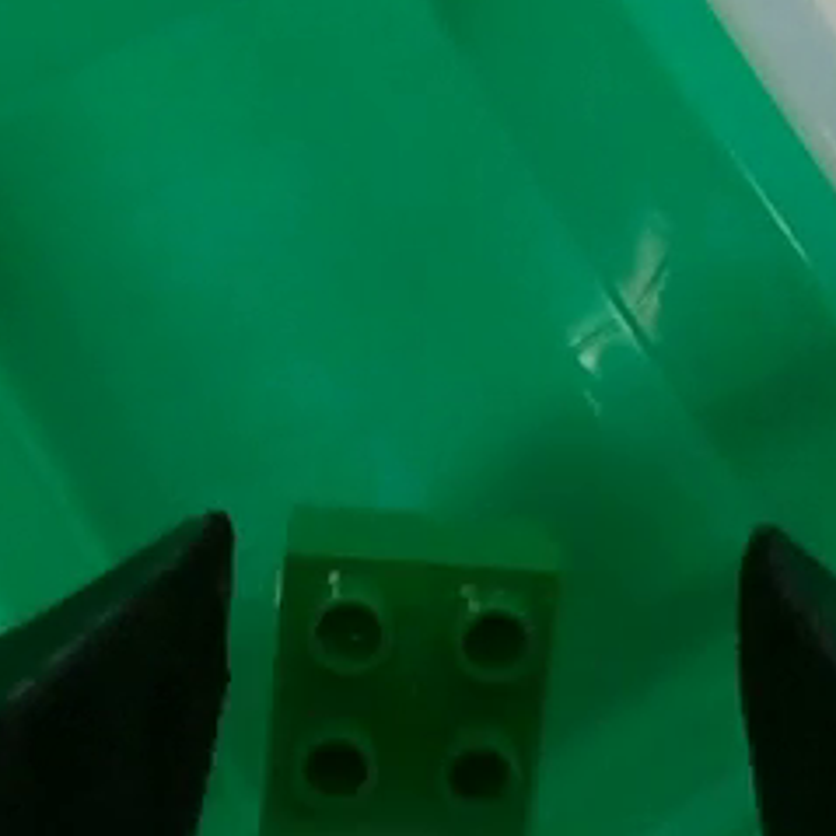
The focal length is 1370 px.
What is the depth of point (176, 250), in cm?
23.4
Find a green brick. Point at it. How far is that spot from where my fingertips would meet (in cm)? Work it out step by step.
Where the fingertips would meet: at (479, 546), depth ≈ 14.9 cm
Green brick: at (418, 620), depth ≈ 14.6 cm
Forward = object depth - fingertip depth = 14.6 - 14.9 = -0.3 cm
Right of the fingertips ≈ -0.6 cm
Down from the fingertips ≈ 0.8 cm
Straight-line distance = sqrt(forward^2 + right^2 + down^2) = sqrt((-0.3)^2 + (-0.6)^2 + 0.8^2) = 1.0 cm
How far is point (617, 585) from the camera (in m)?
0.23
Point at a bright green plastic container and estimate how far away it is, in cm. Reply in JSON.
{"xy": [194, 103], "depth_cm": 23.8}
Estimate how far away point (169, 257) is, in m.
0.23
